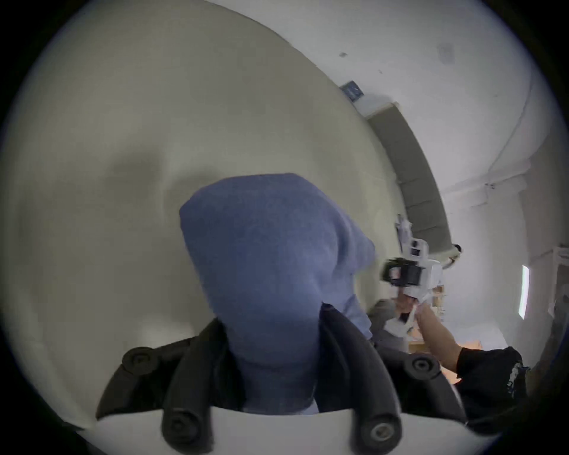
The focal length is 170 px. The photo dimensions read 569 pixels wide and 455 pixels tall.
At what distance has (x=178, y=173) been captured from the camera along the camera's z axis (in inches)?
4.14

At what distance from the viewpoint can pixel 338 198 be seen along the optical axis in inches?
10.74

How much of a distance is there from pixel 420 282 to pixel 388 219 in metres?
0.353

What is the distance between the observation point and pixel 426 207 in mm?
807

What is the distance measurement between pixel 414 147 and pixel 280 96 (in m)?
1.142

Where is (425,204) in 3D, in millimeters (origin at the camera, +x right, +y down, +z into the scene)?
(883, -147, 812)

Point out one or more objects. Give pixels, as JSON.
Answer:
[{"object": "shirt", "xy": [271, 246]}]

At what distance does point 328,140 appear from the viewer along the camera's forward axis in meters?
0.310

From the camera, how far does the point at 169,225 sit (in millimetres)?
96

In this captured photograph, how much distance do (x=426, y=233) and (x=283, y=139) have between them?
1076 mm

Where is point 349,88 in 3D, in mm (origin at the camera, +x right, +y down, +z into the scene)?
(463, -998, 863)

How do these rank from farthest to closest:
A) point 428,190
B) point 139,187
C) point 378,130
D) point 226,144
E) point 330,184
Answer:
1. point 378,130
2. point 428,190
3. point 330,184
4. point 226,144
5. point 139,187

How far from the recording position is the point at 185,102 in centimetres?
11.3

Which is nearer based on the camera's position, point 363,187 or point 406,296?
point 406,296

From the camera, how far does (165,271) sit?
89 mm

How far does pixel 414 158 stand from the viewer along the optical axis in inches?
33.59

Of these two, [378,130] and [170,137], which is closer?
[170,137]

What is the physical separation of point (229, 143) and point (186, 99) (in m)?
0.067
